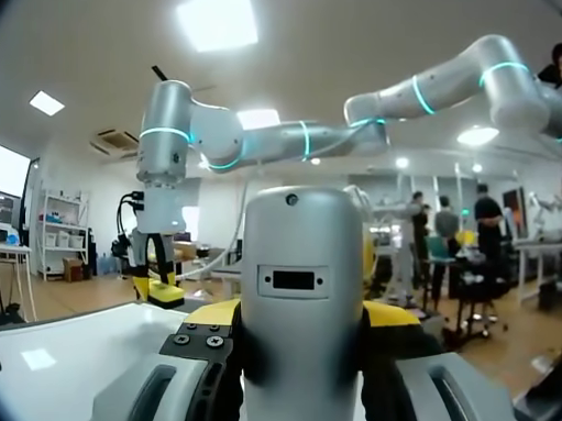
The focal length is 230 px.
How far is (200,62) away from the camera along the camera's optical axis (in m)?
1.95

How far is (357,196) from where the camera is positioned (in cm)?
134.7

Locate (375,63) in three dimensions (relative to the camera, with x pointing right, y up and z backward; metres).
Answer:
(0.930, 1.515, -1.893)

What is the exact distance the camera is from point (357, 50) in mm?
1749

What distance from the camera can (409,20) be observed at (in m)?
1.23

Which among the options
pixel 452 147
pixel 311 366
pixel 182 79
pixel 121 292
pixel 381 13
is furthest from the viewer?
pixel 452 147

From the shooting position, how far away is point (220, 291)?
3.98 m

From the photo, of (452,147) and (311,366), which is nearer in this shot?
(311,366)

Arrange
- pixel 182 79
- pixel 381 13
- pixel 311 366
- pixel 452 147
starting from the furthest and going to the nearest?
pixel 452 147, pixel 182 79, pixel 381 13, pixel 311 366

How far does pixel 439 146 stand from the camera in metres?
3.48

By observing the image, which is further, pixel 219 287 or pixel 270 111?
pixel 219 287

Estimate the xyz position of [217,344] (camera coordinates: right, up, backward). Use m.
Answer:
(-0.023, -0.046, -0.069)

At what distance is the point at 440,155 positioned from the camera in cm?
380.8

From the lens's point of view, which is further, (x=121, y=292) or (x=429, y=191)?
(x=429, y=191)

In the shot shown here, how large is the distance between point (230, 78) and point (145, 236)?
8.063 ft

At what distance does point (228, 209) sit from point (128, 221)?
8.518 feet

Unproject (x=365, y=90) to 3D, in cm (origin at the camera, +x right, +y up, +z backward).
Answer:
(98.3, 143.8, -238.7)

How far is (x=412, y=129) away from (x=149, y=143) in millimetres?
3713

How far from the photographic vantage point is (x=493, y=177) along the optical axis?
3.41 meters

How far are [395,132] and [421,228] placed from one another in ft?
6.73

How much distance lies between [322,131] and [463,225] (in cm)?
451.6

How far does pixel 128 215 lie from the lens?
473.3 cm

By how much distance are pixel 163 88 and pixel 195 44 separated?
1.85 metres
